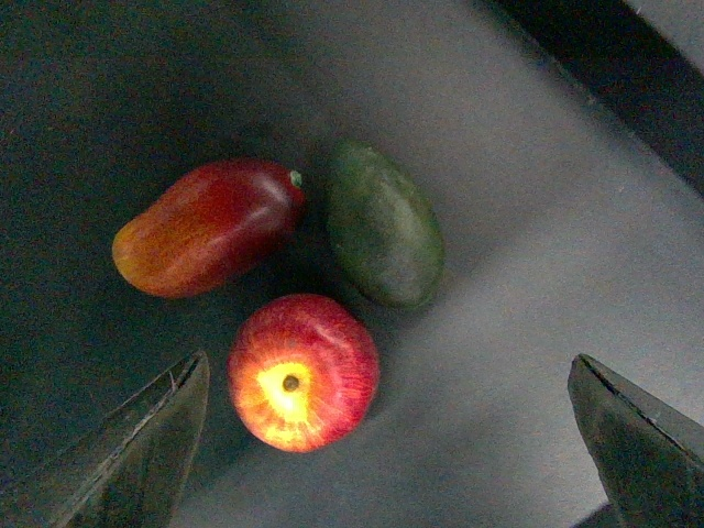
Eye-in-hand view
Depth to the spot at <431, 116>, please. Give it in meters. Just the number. 0.249
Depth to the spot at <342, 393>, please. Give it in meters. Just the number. 0.206
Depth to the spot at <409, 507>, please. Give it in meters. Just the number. 0.255
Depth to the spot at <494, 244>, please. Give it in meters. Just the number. 0.249
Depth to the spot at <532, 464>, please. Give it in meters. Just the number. 0.246
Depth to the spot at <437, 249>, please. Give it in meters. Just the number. 0.227
